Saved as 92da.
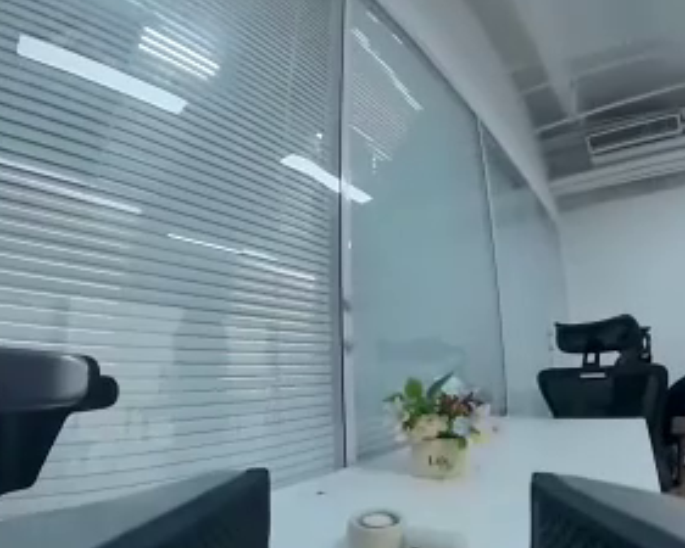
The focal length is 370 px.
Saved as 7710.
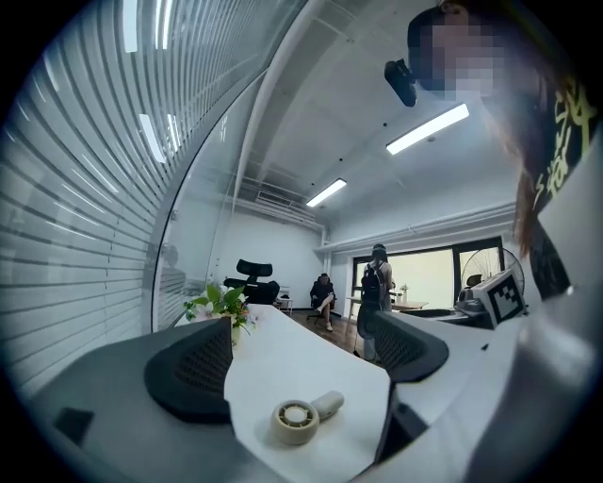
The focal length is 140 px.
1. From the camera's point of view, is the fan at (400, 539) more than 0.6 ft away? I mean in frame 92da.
yes
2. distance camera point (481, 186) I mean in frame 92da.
5.8 ft
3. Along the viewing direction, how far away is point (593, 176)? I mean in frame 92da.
10.3 ft
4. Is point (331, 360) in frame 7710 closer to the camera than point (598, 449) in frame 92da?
yes
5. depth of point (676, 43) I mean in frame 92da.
6.6 ft
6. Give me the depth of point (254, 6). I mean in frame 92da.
2.7 ft
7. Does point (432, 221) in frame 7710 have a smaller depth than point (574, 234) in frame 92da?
yes
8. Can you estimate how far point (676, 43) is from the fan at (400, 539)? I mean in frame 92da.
12.5 ft
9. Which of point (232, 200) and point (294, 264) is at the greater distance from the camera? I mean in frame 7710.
point (294, 264)
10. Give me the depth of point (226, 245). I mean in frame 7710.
11.3 ft
